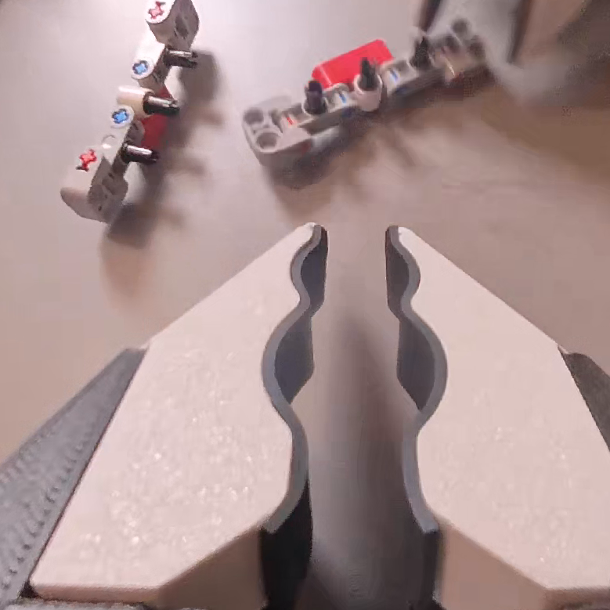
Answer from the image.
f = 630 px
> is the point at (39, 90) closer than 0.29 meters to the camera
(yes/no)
yes
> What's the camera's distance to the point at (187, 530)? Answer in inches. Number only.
2.8
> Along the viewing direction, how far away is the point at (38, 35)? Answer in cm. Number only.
21.2
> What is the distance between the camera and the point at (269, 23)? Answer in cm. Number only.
19.8
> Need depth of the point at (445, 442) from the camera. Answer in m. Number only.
0.080
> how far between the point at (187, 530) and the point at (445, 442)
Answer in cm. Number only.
3.3
